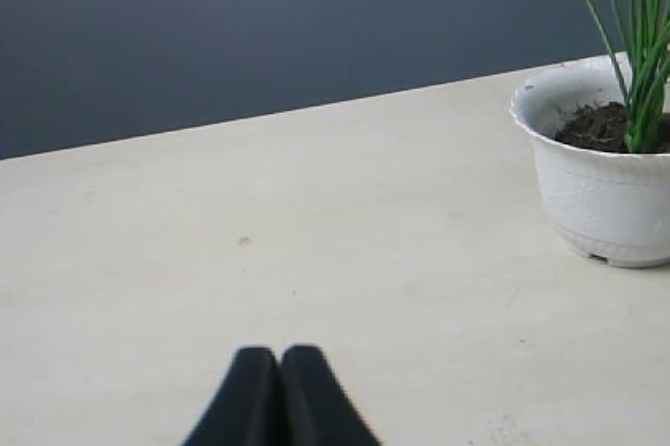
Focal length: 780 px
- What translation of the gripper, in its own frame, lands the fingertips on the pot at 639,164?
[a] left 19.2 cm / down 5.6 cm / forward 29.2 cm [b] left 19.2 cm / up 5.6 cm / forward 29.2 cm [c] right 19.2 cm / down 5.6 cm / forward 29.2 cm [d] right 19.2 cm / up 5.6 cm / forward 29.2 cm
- [c] right 19.2 cm / down 5.6 cm / forward 29.2 cm
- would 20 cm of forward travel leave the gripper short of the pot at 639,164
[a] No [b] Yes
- [b] Yes
